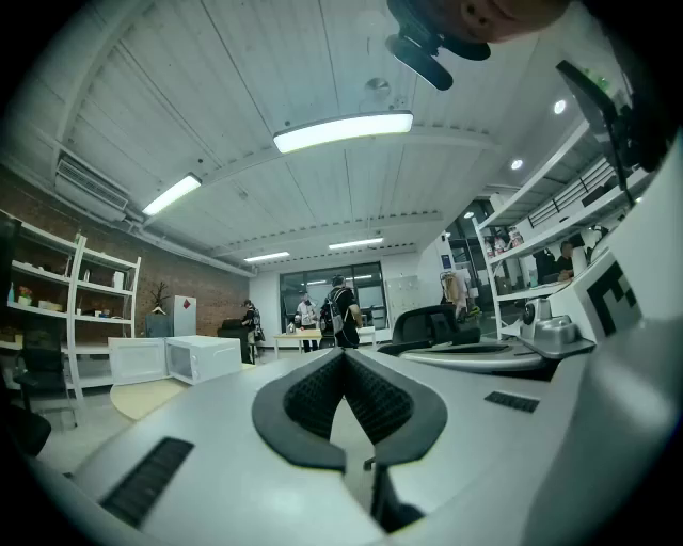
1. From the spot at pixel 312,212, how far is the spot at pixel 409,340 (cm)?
273.2 cm
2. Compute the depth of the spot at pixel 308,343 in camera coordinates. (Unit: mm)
3772 mm, roughly.
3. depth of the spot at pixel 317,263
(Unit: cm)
About 536.5 cm from the camera.
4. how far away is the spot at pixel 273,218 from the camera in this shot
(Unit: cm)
About 282.9 cm.
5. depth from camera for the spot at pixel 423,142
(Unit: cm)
It's roughly 133.2 cm from the lens.
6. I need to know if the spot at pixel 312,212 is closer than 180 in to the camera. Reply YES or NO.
YES
